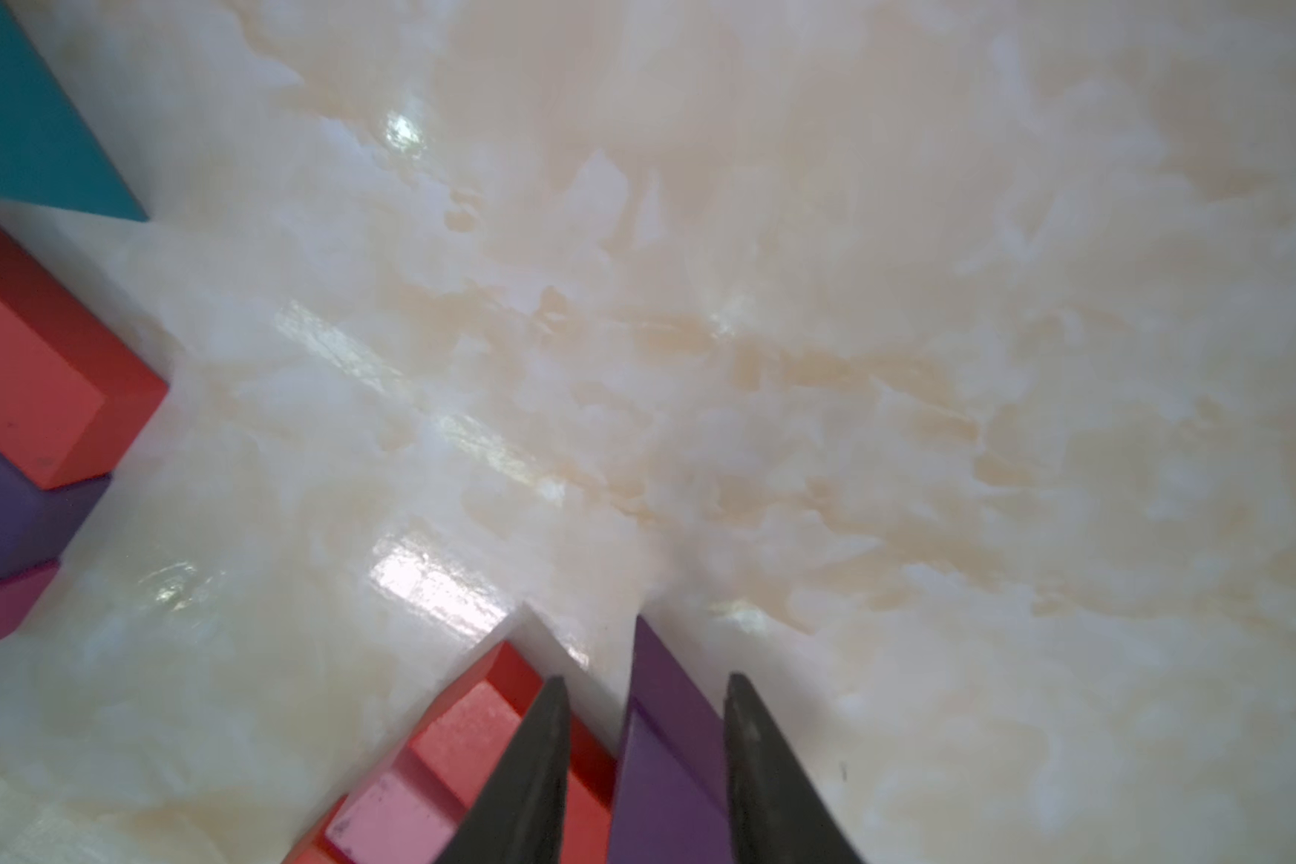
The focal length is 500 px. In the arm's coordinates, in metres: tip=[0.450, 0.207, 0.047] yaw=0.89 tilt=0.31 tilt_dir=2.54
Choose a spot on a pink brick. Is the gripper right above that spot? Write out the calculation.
Pink brick: pixel (390, 830)
Going straight down, the gripper lands at: (650, 612)
Offset right in the image ≈ -0.065 m
Offset up in the image ≈ -0.051 m
Image right, in the arm's axes = (cos(yaw), sin(yaw)) = (cos(0.89), sin(0.89)) = (0.629, 0.777)
Image up, in the arm's axes = (-sin(yaw), cos(yaw)) = (-0.777, 0.629)
Move = offset right × image right + offset up × image up = -0.065 × (0.629, 0.777) + (-0.051) × (-0.777, 0.629) = (-0.001, -0.083) m
Goal = tip + move = (0.450, 0.207) + (-0.001, -0.083) = (0.449, 0.124) m
Distance to move = √((-0.001)² + (-0.083)²) = 0.083 m
Lined up (within 0.02 m)? 0.083 ≥ 0.02, so no
